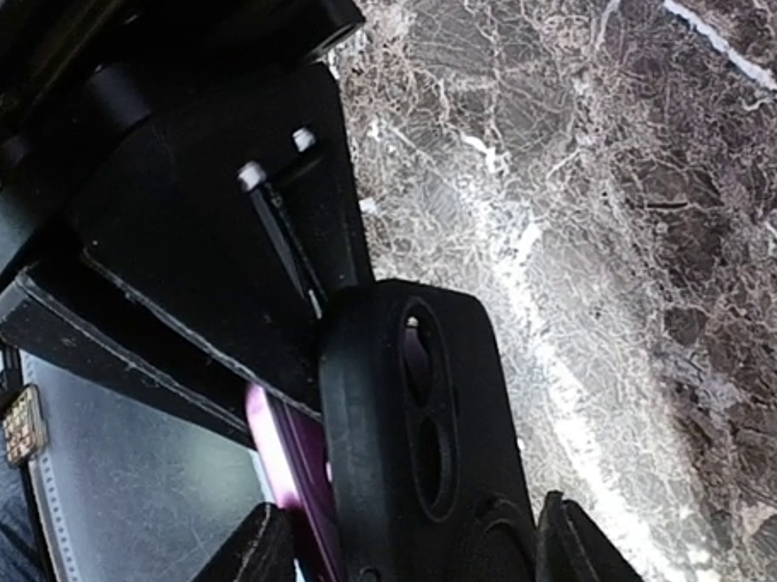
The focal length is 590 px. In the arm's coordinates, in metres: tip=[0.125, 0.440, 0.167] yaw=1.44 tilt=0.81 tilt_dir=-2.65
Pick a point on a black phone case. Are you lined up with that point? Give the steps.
Black phone case: at (427, 478)
Going straight down, the gripper lands at: (416, 530)
Gap right in the picture: about 0.004 m
Gap up in the picture: about 0.011 m
Picture right, in the arm's axes = (cos(yaw), sin(yaw)) = (cos(1.44), sin(1.44)) = (0.130, 0.991)
Picture up, in the arm's axes = (-sin(yaw), cos(yaw)) = (-0.991, 0.130)
Move = gap right * picture right + gap up * picture up = 0.004 * (0.130, 0.991) + 0.011 * (-0.991, 0.130) = (-0.010, 0.005) m
New position = tip + move = (0.125, 0.440) + (-0.010, 0.005) = (0.115, 0.445) m
Distance to move = sqrt((-0.010)^2 + 0.005^2) = 0.011 m
Lined up (within 0.02 m)? 0.011 < 0.02, so yes
